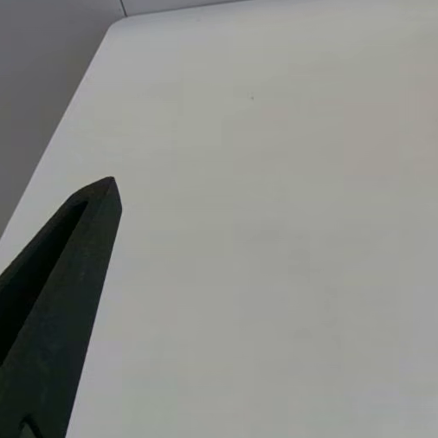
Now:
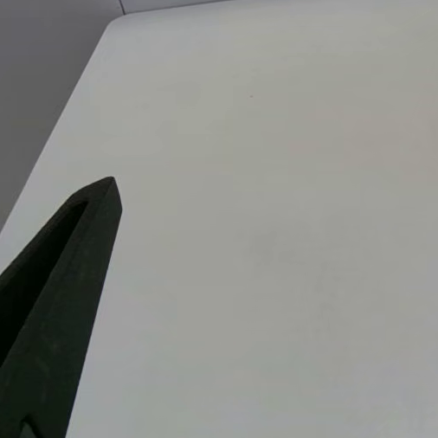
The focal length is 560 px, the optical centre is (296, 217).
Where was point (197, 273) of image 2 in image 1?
[198, 273]
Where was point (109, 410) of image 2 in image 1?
[110, 410]
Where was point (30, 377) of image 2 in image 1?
on the gripper
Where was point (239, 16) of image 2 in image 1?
[240, 18]
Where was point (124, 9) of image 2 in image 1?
[125, 11]
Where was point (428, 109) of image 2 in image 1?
[428, 110]
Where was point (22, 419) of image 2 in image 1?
on the gripper
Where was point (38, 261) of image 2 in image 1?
on the gripper
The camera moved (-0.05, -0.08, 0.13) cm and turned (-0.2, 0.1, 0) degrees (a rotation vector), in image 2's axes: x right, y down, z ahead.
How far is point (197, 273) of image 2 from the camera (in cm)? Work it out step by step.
Match in image 1: (198, 273)
Lens distortion: small
Corrected for the turn = (198, 273) rotated by (0.2, -0.1, 0) degrees = (197, 271)
Parallax in y = 271 - 273 = -2 px, too small to triangulate
Estimated depth: about 38.0 cm
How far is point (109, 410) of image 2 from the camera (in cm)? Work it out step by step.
Match in image 1: (110, 410)
Lens distortion: small
Corrected for the turn = (110, 410) rotated by (0.2, -0.1, 0) degrees = (109, 408)
Parallax in y = 408 - 410 = -2 px, too small to triangulate
Estimated depth: about 31.4 cm
